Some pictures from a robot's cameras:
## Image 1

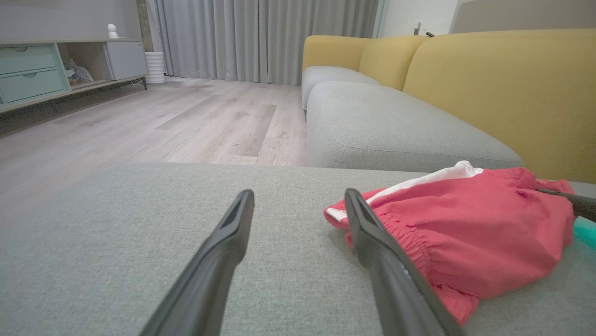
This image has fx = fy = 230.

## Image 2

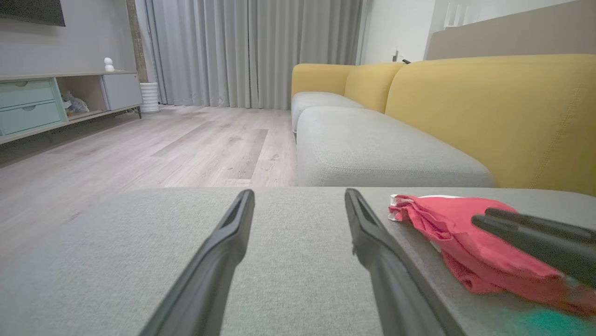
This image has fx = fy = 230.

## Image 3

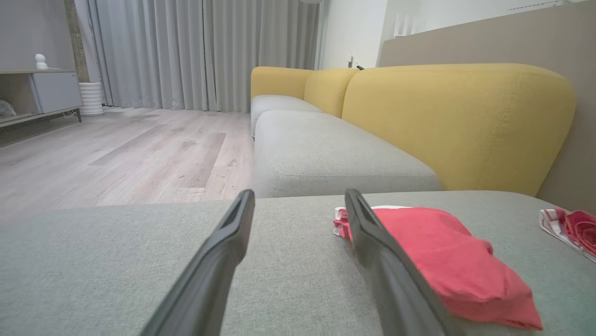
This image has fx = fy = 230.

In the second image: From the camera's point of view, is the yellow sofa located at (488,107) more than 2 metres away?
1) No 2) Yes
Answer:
1
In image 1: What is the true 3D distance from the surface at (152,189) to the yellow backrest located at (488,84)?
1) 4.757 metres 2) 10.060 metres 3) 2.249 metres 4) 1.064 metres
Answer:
4
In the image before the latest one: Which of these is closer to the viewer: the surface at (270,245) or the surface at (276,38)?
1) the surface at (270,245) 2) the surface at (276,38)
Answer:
1
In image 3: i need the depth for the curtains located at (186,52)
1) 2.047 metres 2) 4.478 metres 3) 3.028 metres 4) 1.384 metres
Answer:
3
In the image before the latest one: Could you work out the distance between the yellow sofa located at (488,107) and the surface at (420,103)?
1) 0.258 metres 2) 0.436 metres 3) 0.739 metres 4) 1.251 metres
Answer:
2
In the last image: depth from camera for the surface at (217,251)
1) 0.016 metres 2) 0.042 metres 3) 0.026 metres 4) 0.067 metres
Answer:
4
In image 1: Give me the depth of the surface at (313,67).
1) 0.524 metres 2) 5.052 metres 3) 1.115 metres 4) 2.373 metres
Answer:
4
